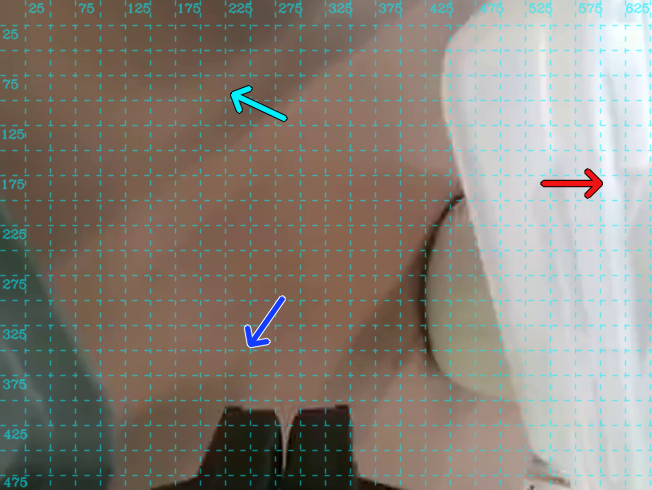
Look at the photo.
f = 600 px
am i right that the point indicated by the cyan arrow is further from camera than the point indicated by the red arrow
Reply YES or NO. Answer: YES.
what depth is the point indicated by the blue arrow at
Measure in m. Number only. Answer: 0.224
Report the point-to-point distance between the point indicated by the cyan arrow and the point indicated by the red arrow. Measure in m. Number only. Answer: 0.128
